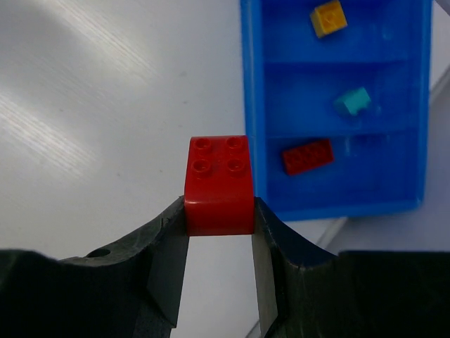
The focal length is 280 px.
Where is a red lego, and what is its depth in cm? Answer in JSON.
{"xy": [219, 200], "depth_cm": 13.0}
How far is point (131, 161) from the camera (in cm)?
35.1
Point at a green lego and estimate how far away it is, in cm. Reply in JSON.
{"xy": [354, 101], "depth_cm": 34.3}
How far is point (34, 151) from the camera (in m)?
0.334
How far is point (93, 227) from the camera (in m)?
0.355
